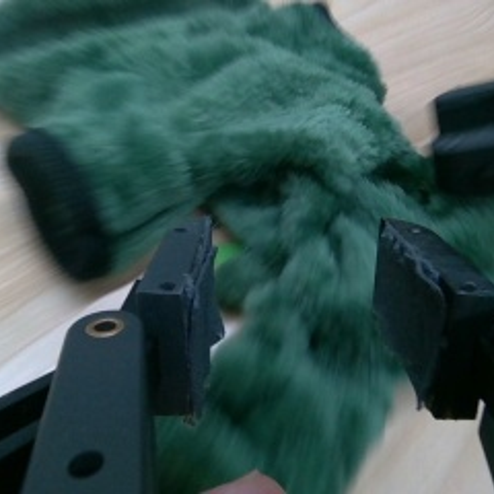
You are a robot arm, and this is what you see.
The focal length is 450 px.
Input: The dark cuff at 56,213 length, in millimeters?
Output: 49 mm
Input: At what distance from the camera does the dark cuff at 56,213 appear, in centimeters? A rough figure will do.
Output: 13 cm
